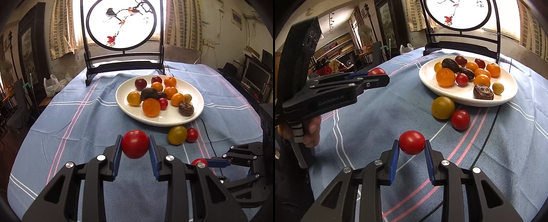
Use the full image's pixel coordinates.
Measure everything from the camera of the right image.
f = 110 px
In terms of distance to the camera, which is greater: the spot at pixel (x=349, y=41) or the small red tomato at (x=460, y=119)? The spot at pixel (x=349, y=41)
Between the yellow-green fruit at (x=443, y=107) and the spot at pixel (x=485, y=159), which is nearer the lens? The spot at pixel (x=485, y=159)
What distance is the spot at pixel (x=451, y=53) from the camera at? 40.9 cm
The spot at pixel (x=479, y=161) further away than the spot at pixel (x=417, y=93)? No
